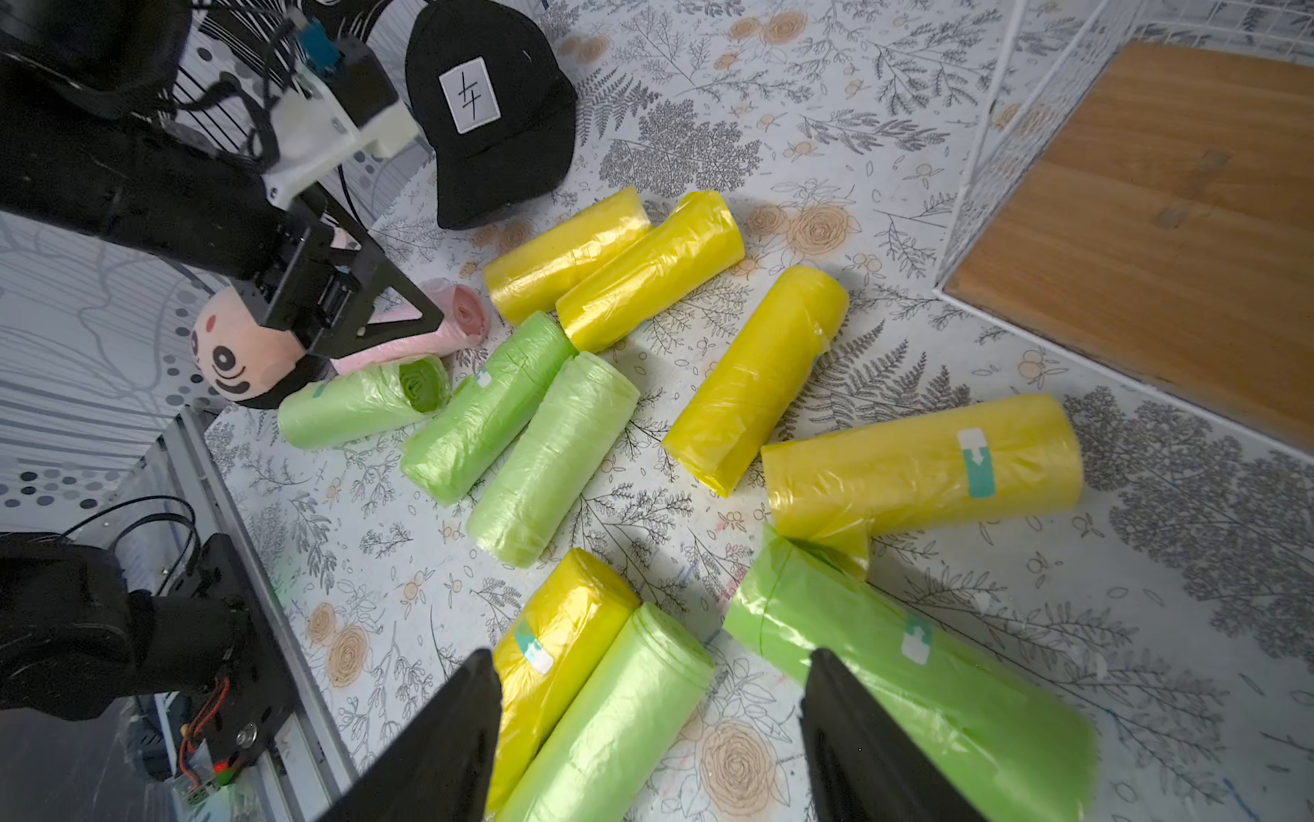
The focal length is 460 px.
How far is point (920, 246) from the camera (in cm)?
29.8
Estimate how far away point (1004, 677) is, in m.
0.18
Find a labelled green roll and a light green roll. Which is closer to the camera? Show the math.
Labelled green roll: pixel (390, 395), depth: about 36.1 cm
Light green roll: pixel (590, 401), depth: about 29.3 cm
Depths: 29.3 < 36.1
Closer: light green roll
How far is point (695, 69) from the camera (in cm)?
43.9
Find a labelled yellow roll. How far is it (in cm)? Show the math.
Pixel: (723, 426)
Opposite edges: (692, 473), (826, 275)
Span in pixels = sqrt((826 - 692)^2 + (473 - 275)^2) = 239 px
Real span: about 13.1 cm
Distance from the camera = focal length * real span / span in pixels = 460 * 13.1 / 239 = 25.2 cm
